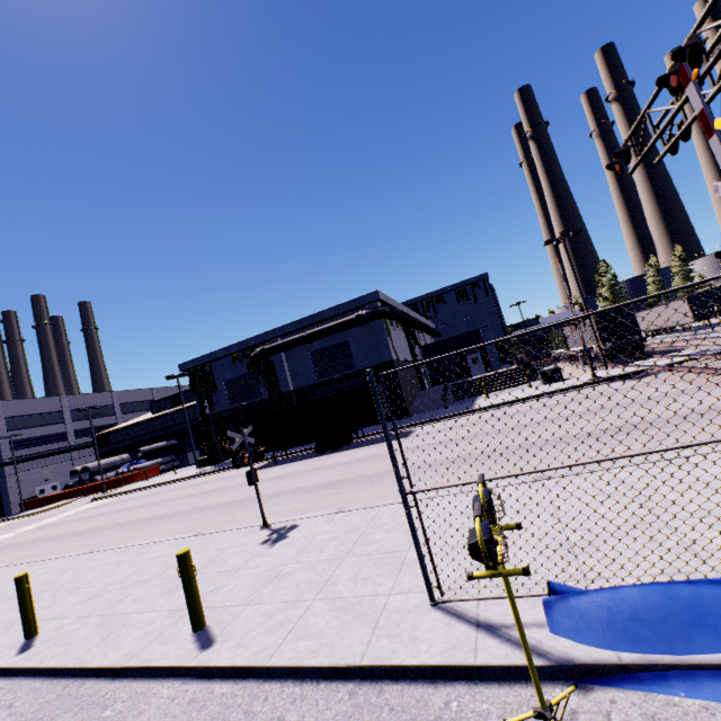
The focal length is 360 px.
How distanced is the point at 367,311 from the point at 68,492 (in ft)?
145

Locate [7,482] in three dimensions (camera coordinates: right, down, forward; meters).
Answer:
(-46.14, 15.97, 47.09)

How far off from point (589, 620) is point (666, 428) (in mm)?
8822

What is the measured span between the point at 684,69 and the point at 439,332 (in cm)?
4948

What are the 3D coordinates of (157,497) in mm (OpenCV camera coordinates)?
(-14119, 9504, 25031)

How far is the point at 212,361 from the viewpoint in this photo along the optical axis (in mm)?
35688

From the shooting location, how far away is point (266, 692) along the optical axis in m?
4.10

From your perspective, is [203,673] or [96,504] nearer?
[203,673]

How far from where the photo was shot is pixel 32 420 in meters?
51.7

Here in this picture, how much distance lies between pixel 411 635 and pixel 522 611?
128cm

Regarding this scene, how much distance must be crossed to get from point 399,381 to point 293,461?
10.5 meters

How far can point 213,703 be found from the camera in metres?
4.15

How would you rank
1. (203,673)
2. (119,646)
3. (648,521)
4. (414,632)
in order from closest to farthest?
(414,632), (203,673), (648,521), (119,646)

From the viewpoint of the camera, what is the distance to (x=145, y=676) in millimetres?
4992

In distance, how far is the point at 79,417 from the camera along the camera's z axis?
5753 centimetres

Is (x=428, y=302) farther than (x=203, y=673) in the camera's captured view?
Yes

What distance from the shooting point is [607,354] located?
1035 inches

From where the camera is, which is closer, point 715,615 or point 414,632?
point 715,615

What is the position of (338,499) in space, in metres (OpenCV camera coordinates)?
(-0.72, 4.53, 11.75)

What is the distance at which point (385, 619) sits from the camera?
15.0 ft

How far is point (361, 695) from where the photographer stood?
3.70 meters

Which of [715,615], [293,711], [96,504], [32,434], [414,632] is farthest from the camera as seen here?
[32,434]

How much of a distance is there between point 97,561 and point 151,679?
8539 mm
